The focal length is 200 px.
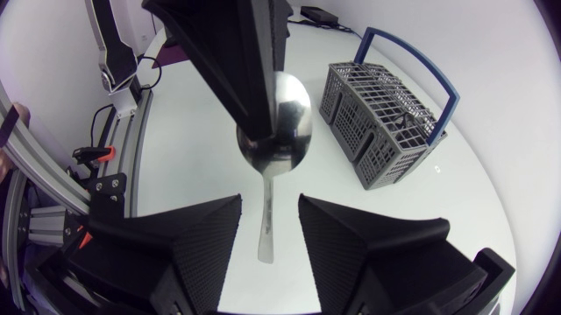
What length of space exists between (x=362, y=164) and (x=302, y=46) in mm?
532

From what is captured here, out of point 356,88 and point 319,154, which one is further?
point 319,154

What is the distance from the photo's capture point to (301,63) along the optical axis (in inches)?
22.49

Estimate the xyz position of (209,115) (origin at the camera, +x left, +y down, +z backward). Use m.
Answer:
(0.133, -0.067, -0.407)

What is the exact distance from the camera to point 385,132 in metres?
0.24

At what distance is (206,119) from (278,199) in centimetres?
22.6

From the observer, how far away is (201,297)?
6.6 cm

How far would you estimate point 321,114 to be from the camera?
1.379 feet

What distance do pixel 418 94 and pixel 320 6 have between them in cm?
89.8

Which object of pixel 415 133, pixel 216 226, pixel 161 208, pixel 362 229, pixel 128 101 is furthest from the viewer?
pixel 128 101

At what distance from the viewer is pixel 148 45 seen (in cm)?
200.9

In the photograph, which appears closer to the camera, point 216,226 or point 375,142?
point 216,226

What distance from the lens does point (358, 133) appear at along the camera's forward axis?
0.31m

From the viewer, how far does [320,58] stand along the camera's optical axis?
0.61m

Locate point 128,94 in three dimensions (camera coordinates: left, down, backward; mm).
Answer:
(306, -112, -333)

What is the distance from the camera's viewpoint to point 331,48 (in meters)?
0.67

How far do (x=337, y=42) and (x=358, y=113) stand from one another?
0.60 m

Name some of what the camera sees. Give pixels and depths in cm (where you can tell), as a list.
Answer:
- metal spoon (280,122)
- grey cutlery basket (385,122): 24.5 cm
